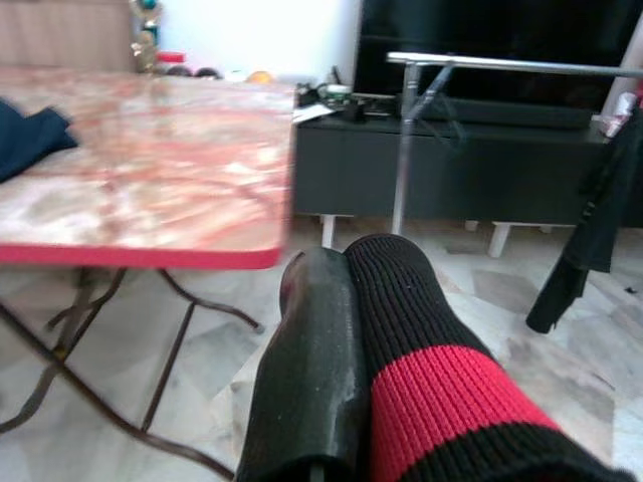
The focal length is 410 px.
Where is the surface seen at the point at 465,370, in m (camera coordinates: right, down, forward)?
(0.023, 0.021, 0.065)

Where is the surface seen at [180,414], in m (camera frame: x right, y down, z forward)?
(-0.358, 0.432, 1.004)

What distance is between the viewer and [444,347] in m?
0.066

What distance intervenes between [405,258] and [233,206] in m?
0.322

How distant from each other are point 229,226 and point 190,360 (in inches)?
36.61

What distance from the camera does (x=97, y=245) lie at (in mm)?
315

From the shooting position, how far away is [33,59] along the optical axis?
1.050m

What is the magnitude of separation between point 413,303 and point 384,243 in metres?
0.024

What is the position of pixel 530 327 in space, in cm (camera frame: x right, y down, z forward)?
(66.3, 28.0, 129.5)

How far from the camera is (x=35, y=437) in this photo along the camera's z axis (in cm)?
93.1

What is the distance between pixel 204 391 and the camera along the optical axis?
1072mm

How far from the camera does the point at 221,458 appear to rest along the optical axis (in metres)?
0.913

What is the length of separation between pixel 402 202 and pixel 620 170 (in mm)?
498

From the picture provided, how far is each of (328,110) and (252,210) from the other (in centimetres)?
109.9

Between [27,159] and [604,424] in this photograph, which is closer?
[27,159]

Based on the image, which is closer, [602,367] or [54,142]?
[54,142]

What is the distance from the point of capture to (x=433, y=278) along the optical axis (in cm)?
8.3

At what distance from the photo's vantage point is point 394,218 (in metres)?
1.084

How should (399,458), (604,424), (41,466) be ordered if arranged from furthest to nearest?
(604,424)
(41,466)
(399,458)

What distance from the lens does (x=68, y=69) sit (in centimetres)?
103.2

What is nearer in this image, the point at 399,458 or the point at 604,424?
the point at 399,458

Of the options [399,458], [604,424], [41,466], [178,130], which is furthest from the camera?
[604,424]

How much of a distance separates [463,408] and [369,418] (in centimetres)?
1.5
